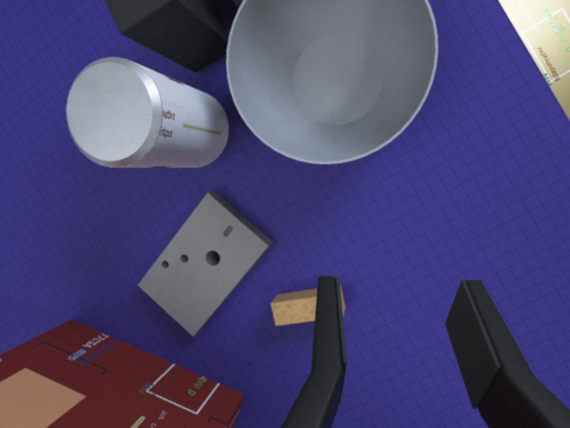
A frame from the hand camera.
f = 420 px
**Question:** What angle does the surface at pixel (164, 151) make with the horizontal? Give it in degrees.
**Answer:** 90°.

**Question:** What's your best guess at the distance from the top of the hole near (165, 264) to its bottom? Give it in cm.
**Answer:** 0.9 cm.

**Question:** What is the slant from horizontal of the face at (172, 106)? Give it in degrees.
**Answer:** 90°.

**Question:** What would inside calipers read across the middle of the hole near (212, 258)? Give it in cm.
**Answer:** 1.3 cm.

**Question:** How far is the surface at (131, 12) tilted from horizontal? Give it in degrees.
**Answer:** 0°.

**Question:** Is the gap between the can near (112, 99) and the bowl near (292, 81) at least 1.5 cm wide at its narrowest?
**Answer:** Yes.

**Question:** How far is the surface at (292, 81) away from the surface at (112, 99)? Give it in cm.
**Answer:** 14.9 cm.

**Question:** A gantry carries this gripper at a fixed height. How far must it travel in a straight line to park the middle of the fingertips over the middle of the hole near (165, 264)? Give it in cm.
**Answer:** 19.5 cm.

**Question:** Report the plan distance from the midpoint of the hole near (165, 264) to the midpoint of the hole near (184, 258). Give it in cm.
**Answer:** 2.0 cm.

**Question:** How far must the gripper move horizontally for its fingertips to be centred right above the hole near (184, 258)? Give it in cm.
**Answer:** 17.6 cm.

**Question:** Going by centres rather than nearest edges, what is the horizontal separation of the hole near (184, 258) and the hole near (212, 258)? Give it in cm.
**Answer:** 2.7 cm.

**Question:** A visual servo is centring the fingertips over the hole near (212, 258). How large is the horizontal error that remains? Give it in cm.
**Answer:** 15.0 cm.

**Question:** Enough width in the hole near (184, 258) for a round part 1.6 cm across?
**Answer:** No.

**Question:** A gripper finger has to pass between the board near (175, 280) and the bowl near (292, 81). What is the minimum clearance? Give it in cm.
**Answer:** 7.8 cm.

